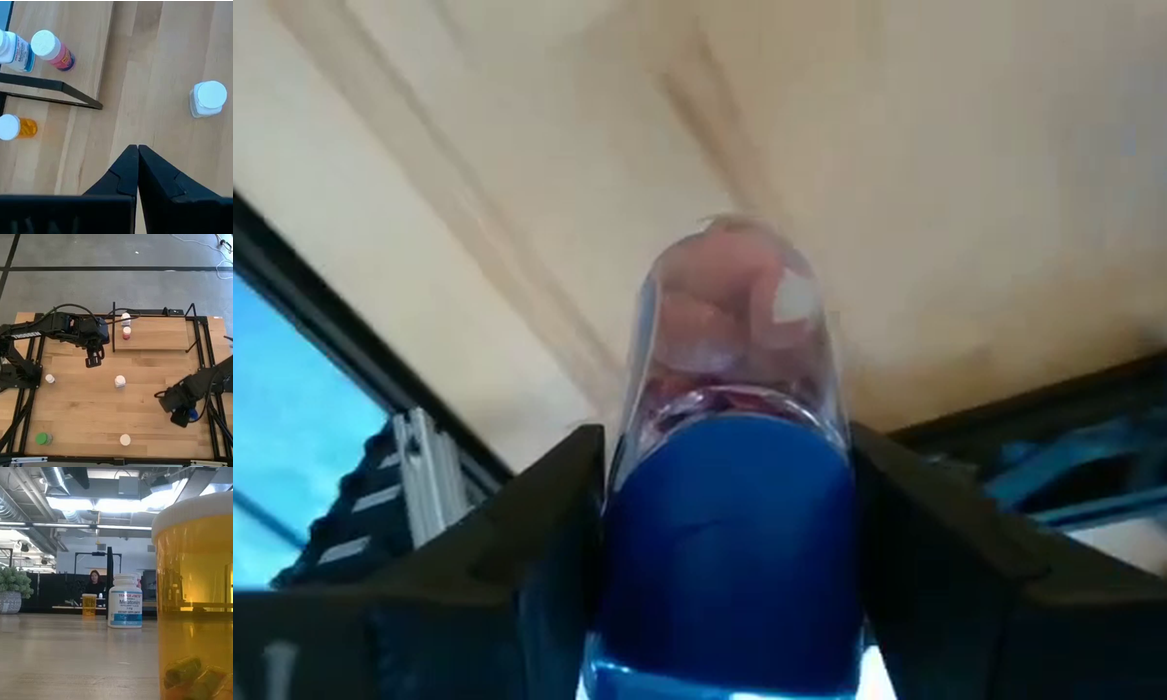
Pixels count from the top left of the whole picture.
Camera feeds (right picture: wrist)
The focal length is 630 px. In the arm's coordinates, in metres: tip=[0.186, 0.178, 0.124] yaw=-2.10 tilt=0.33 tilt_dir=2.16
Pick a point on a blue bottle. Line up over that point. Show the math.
Blue bottle: pixel (726, 457)
Where the gripper would land: (755, 180)
Offset right in the image ≈ 0.000 m
Offset up in the image ≈ 0.021 m (measured in the arm's xy plane; from this camera angle, the point appears below the landing spot)
Image right, in the arm's axes = (cos(yaw), sin(yaw)) = (cos(-2.10), sin(-2.10)) = (-0.505, -0.863)
Image up, in the arm's axes = (-sin(yaw), cos(yaw)) = (0.863, -0.505)
Move = offset right · image right + offset up · image up = 0.000 · (-0.505, -0.863) + 0.021 · (0.863, -0.505) = (0.018, -0.011) m
Goal = tip + move = (0.186, 0.178) + (0.018, -0.011) = (0.204, 0.167) m
Length of the move = √(0.018² + (-0.011)²) = 0.021 m
Already lined up (within 0.02 m)? 0.021 ≥ 0.02, so no
